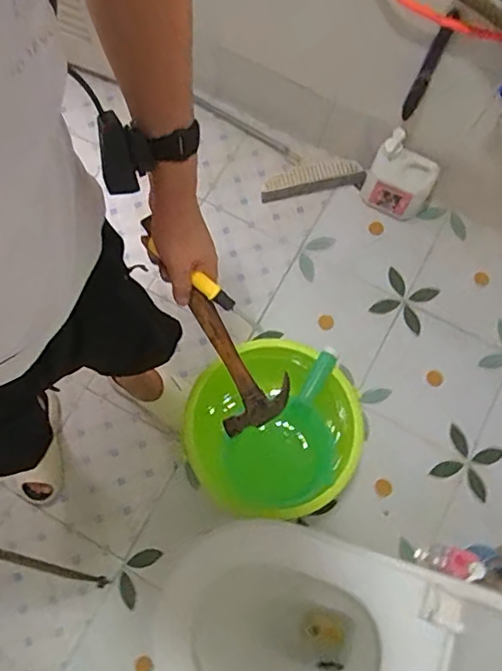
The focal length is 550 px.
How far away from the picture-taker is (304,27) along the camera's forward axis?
125.1 cm

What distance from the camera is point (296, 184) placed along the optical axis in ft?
4.87

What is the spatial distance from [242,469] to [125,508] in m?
0.38

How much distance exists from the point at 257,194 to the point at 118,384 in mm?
619

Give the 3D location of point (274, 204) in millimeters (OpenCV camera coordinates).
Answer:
(58, -348, 1470)

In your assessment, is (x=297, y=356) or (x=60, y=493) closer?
(x=297, y=356)

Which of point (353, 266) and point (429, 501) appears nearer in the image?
point (429, 501)

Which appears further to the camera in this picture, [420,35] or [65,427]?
[65,427]

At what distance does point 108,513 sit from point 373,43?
116.0 cm

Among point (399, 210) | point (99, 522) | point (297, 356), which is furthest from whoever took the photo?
point (399, 210)

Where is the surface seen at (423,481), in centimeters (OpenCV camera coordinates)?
(38.8, 33.3, 127.3)

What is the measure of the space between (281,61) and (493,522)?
1.16 metres

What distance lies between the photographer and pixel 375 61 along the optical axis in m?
1.17

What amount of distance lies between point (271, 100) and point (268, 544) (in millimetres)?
1161

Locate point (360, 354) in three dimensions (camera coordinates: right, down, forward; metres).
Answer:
(0.266, 0.048, 1.375)

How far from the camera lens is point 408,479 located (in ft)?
4.20

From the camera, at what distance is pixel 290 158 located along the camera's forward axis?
1.50 meters

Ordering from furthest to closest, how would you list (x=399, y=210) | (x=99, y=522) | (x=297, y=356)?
(x=399, y=210), (x=99, y=522), (x=297, y=356)

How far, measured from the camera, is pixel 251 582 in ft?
3.54

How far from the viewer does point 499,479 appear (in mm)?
1256

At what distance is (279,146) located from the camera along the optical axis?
151.6 cm

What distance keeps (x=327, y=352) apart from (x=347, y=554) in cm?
34.8

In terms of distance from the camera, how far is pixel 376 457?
1304mm
